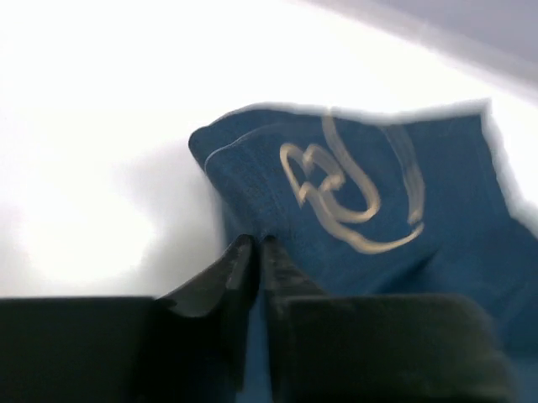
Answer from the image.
is the cloth at (378, 207) left of the jaws
No
Need depth of the cloth at (378, 207) from the camera. I need it in cm. Leave out the unit.
29.1
